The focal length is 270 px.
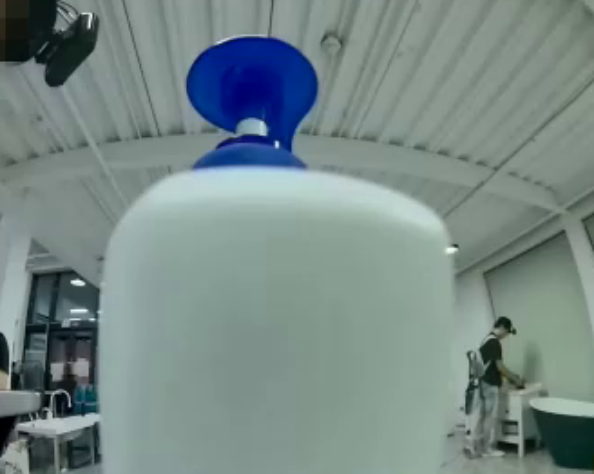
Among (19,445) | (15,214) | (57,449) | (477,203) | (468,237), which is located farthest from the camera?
(468,237)

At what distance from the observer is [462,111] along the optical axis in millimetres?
2009

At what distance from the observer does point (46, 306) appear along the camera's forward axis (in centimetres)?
549.6

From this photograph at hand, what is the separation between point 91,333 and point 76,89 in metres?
6.650

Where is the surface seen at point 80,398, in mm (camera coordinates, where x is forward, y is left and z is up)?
(4216, 4928, -3434)

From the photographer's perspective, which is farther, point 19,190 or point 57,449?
point 19,190

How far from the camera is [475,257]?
400.5cm

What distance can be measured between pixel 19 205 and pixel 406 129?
3213 millimetres

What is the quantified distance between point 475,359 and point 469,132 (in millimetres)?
2500

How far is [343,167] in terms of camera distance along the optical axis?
2488 mm

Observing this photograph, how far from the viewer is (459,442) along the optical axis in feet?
10.401

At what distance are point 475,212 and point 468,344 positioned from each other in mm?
2217

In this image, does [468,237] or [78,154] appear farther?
[468,237]

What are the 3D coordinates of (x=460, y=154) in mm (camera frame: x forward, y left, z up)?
(2416, -1446, 784)

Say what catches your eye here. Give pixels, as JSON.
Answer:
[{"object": "bottle", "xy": [274, 456]}]

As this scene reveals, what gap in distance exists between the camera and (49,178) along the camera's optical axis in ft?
5.343

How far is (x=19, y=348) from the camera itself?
15.567ft

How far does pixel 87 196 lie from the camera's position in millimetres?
2172
